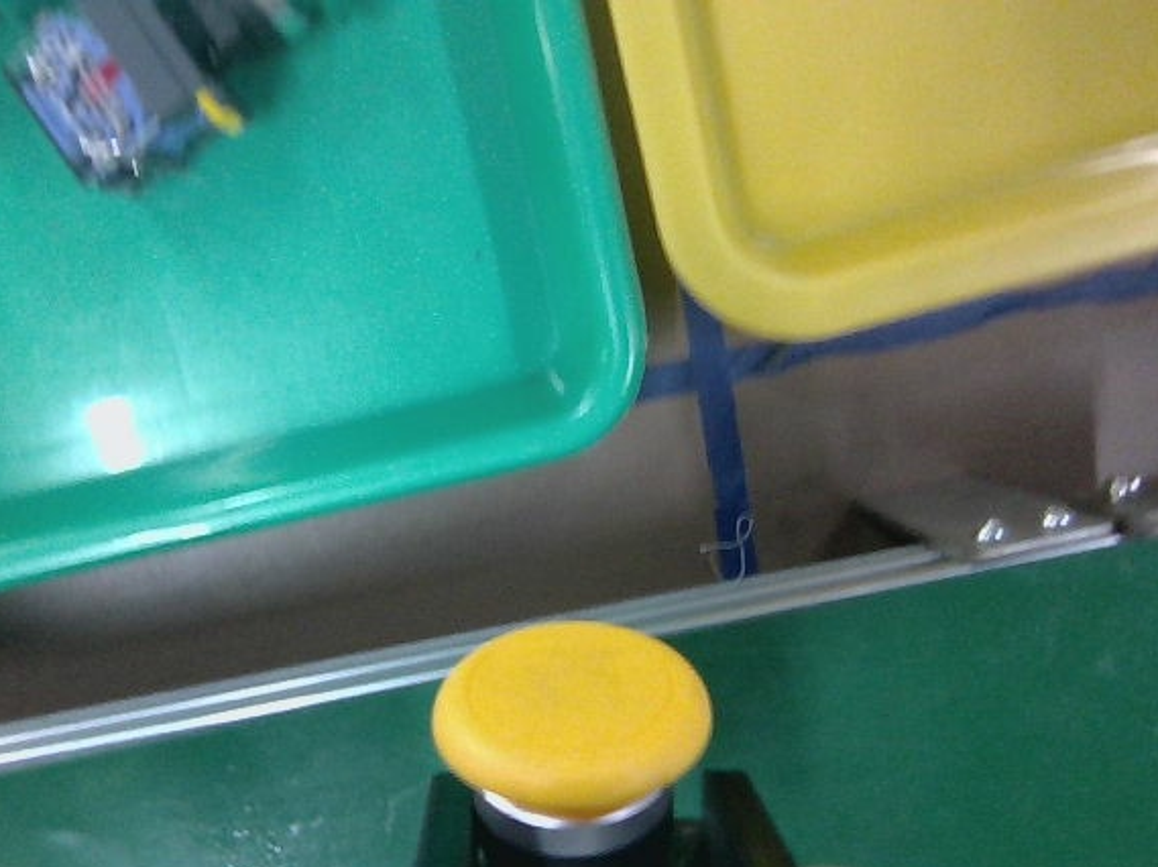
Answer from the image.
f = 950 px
Q1. How far does the green tray seen at 377,300 lie from the point of view of this shot?
A. 56.9 cm
B. 26.1 cm
C. 12.0 cm
D. 124.1 cm
A1. B. 26.1 cm

Q2. Does the width of the yellow button exceed 2.2 cm?
A. No
B. Yes
A2. B. Yes

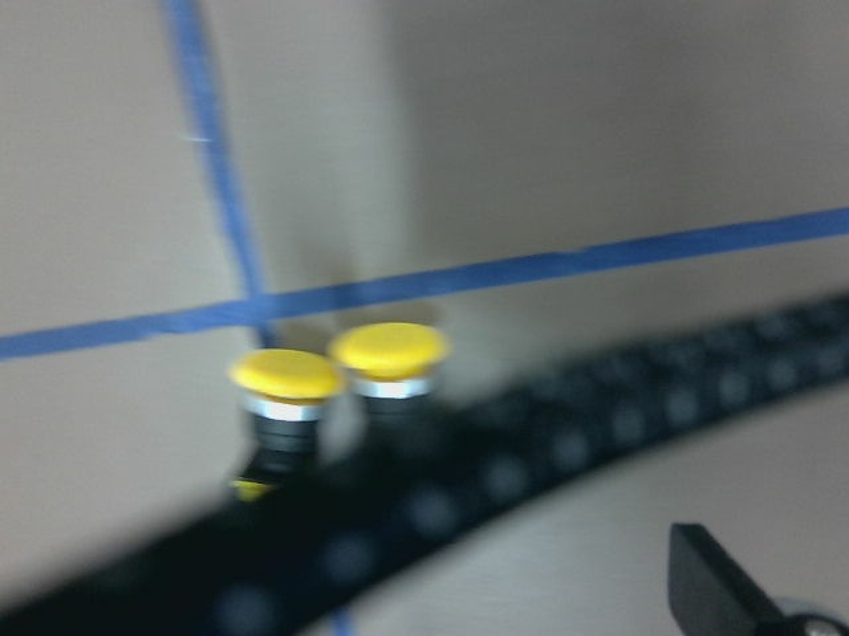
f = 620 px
Q3. How far does the yellow button seen at 388,351 lie from the point of view of this shot?
A. 23.3 cm
B. 39.9 cm
A3. A. 23.3 cm

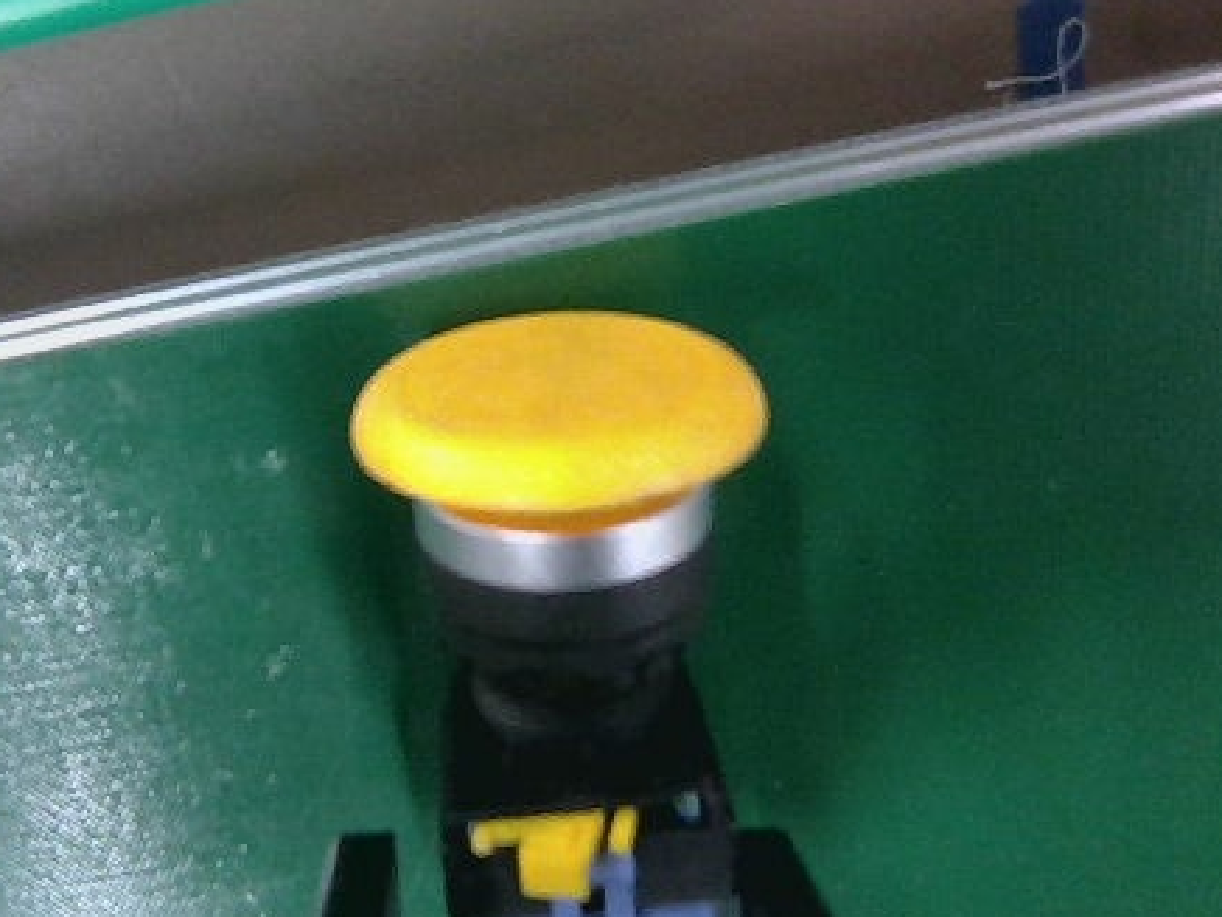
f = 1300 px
Q4. How far does the yellow button seen at 578,419 lie from the point of view of this shot?
A. 12.5 cm
B. 26.8 cm
A4. A. 12.5 cm

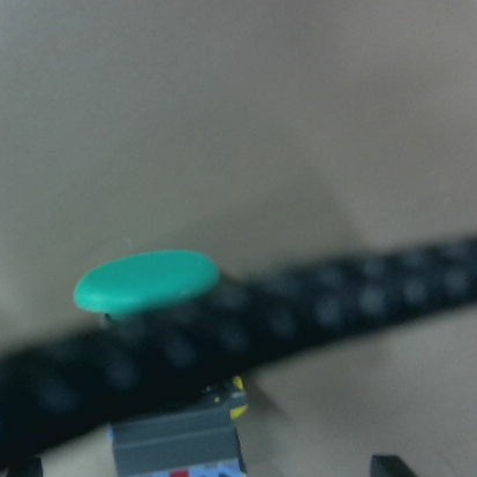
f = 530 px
Q5. How far does the green button lie from the point of view of this shot?
A. 14.6 cm
B. 29.3 cm
A5. A. 14.6 cm

